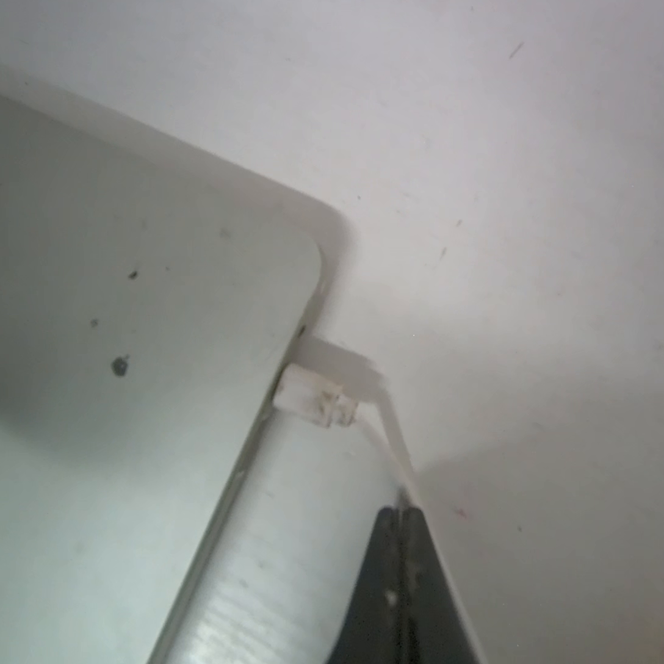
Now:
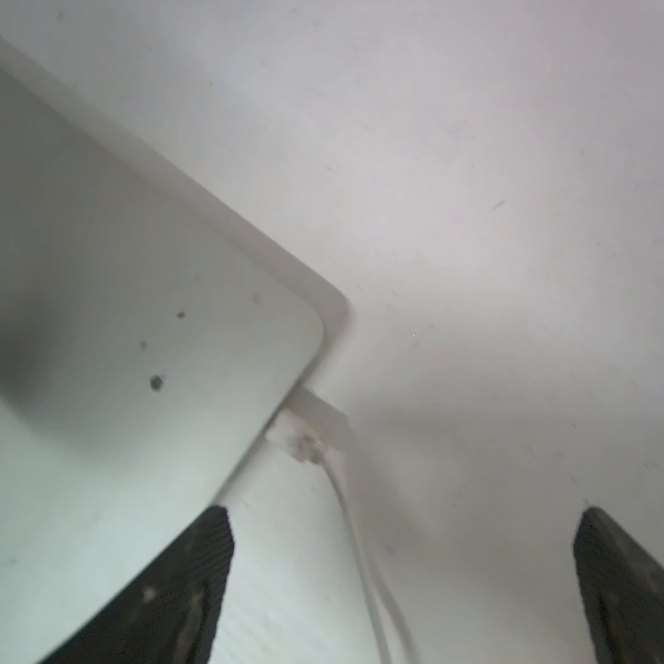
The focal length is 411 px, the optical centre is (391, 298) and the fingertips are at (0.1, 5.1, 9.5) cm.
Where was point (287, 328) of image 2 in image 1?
[273, 264]
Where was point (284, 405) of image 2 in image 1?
[288, 361]
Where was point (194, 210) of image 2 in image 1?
[130, 148]
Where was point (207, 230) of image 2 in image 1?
[145, 162]
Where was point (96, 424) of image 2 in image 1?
[71, 429]
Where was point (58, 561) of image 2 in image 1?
[44, 613]
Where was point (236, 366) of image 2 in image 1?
[216, 324]
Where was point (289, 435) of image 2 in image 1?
[303, 396]
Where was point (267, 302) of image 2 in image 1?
[241, 237]
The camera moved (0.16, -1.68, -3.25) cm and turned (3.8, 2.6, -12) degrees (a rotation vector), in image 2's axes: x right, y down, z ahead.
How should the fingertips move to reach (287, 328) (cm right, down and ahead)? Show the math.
Match in image 1: (273, 264)
Lens distortion: small
Corrected for the turn = (273, 264) rotated by (-3.8, -2.6, 12) degrees = (260, 265)
Disparity in y = 265 - 328 = -63 px
Pixels from centre = 265 - 298 = -33 px
Depth = (focal length * move down - pixels from centre * move ahead) / disparity = (411 * (-1.68) - (-33) * (-3.25)) / (-63) = (-690.48 - 107.25) / (-63) = -797.73 / (-63) = 12.7 cm
Right of the camera = (x - centre x) * depth / focal length = (287 - 391) * 12.7 / 411 = -3.2 cm
Down from the camera = (y - centre y) * depth / focal length = (328 - 298) * 12.7 / 411 = 0.9 cm
From the fingertips = (right, down, depth) - fingertips = (-3.2, 0.9, 12.7) - (0.1, 5.1, 9.5) = (-3.3, -4.2, 3.2) cm
Between the fingers? no
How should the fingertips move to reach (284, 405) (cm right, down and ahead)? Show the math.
Match in image 1: (288, 361)
Lens distortion: small, but non-square pixels can throw off triangulation
Estimated depth ≈ 13.3 cm
Right of the camera ≈ -3.5 cm
Down from the camera ≈ 3.2 cm
From the fingertips = (right, down, depth) - fingertips = (-3.5, 3.2, 13.3) - (0.1, 5.1, 9.5) = (-3.6, -1.9, 3.8) cm
Between the fingers? no
